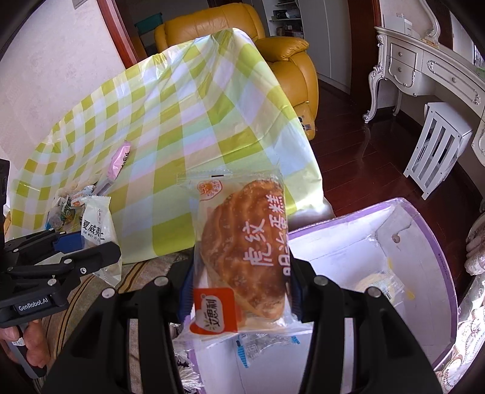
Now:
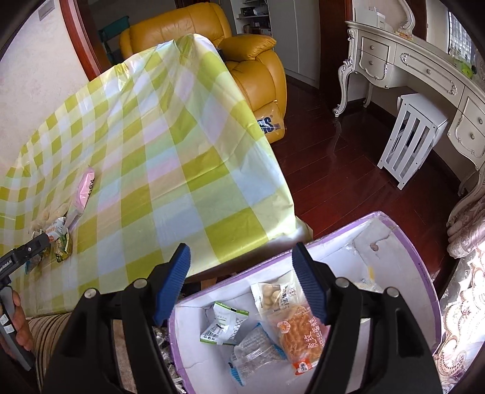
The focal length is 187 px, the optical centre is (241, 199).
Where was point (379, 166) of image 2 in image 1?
[405, 174]
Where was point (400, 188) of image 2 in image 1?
[424, 198]
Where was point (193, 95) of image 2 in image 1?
[232, 82]
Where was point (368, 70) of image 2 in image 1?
[397, 77]
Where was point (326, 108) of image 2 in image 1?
[357, 113]
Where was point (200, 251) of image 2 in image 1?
hidden
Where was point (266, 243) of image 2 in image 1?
[294, 213]
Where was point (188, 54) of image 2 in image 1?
[227, 45]
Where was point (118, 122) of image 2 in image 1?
[156, 106]
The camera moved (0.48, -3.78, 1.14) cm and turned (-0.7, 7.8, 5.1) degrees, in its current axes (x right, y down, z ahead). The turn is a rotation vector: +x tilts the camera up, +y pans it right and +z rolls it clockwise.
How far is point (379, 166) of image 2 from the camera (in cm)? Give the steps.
Match in image 1: (405, 174)
Lens distortion: too large to triangulate
Depth ≈ 89.1 cm
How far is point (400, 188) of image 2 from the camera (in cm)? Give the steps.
Match in image 1: (424, 198)
Lens distortion: too large to triangulate
Depth ≈ 79.1 cm
